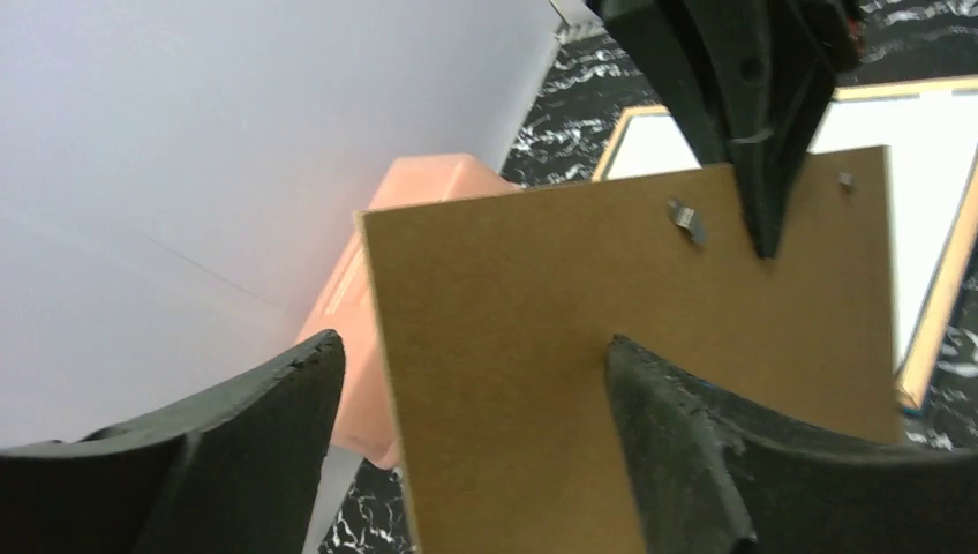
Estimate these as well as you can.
[request] How far is the small metal clip located at (x=684, y=216) from me, looking through this camera, in meters? A rough figure will do.
[reply] 0.18 m
[request] By how much, and which way, is the small metal clip located at (x=684, y=216) off to the side of the gripper, in meters? A rough figure will do.
[reply] Right 0.08 m
[request] Is the brown fibreboard backing located at (x=520, y=274) on the gripper's line, within 0.01 m?
[reply] No
